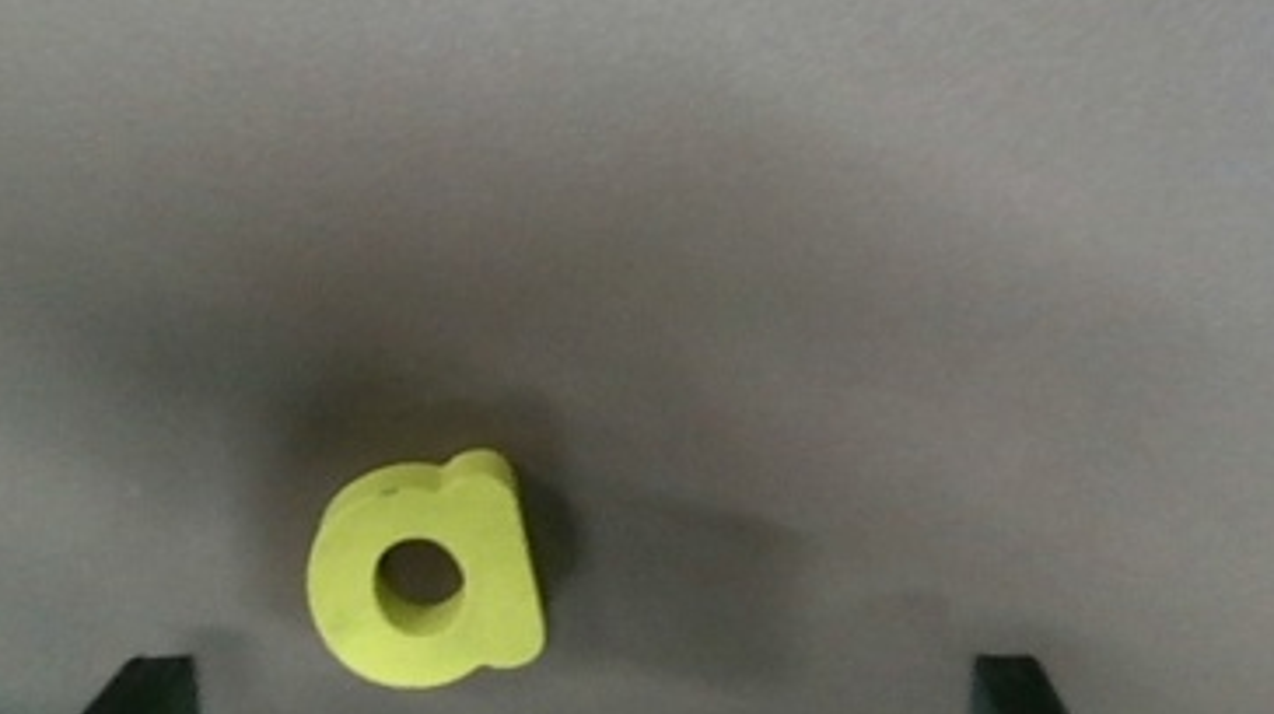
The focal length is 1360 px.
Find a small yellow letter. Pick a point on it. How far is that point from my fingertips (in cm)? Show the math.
Where the fingertips would meet: at (587, 689), depth ≈ 16.4 cm
Small yellow letter: at (393, 642), depth ≈ 15.0 cm
Ahead = object depth − fingertip depth = 15.0 − 16.4 = -1.4 cm
Right of the fingertips ≈ -2.0 cm
Down from the fingertips ≈ -1.1 cm
Straight-line distance = √(ahead² + right² + down²) = √((-1.4)² + (-2.0)² + (-1.1)²) = 2.7 cm
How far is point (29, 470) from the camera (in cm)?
15.0
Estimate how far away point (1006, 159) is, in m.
0.15
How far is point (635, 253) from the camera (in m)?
0.15
